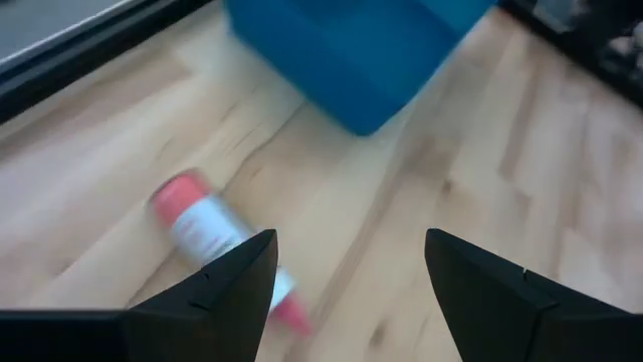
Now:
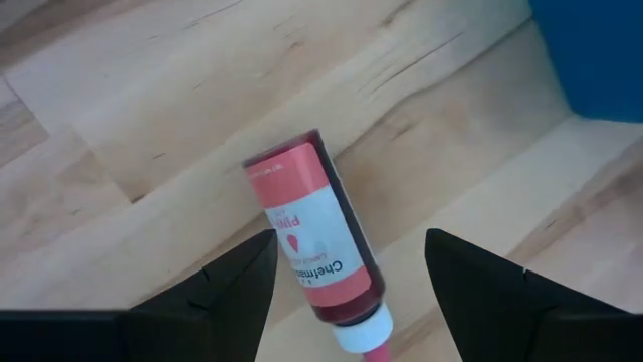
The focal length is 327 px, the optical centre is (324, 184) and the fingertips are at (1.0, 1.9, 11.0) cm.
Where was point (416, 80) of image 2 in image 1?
[253, 143]
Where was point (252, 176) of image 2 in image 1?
[156, 205]
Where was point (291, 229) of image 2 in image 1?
[190, 231]
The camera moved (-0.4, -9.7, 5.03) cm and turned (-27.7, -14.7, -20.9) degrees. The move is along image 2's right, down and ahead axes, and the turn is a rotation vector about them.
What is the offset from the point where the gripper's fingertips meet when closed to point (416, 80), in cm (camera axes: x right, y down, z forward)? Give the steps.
Match in image 1: (253, 143)
Lens distortion: small
Without the rotation = (253, 143) rotated by (27.7, 14.7, 20.9) degrees = (388, -51)
Parallax in y = -51 - 80 = -131 px
Pixels from centre = -51 - 184 = -235 px
Depth = (focal length × move down - pixels from centre × move ahead) / parallax = (327 × (-9.7) - (-235) × 5.03) / (-131) = (-3171.9 - (-1182.05)) / (-131) = -1989.85 / (-131) = 15.2 cm
Right of the camera = (x - centre x) × depth / focal length = (416 - 324) × 15.2 / 327 = 4.3 cm
Down from the camera = (y - centre y) × depth / focal length = (80 - 184) × 15.2 / 327 = -4.8 cm
Offset = (right, down, depth) - fingertips = (4.3, -4.8, 15.2) - (1.0, 1.9, 11.0) = (3.3, -6.7, 4.2) cm
Would closing now pinch that exact spot? no
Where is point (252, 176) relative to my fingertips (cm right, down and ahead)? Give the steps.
Match in image 1: (156, 205)
Lens distortion: small
Without the rotation = (156, 205) rotated by (27.7, 14.7, 20.9) degrees = (270, -4)
Parallax in y = -4 - 176 = -180 px
Pixels from centre = -4 - 184 = -188 px
Depth = (focal length × move down - pixels from centre × move ahead) / parallax = (327 × (-9.7) - (-188) × 5.03) / (-180) = (-3171.9 - (-945.64)) / (-180) = -2226.26 / (-180) = 12.4 cm
Right of the camera = (x - centre x) × depth / focal length = (252 - 324) × 12.4 / 327 = -2.7 cm
Down from the camera = (y - centre y) × depth / focal length = (176 - 184) × 12.4 / 327 = -0.3 cm
Offset = (right, down, depth) - fingertips = (-2.7, -0.3, 12.4) - (1.0, 1.9, 11.0) = (-3.7, -2.2, 1.4) cm
Would closing now pinch that exact spot? no
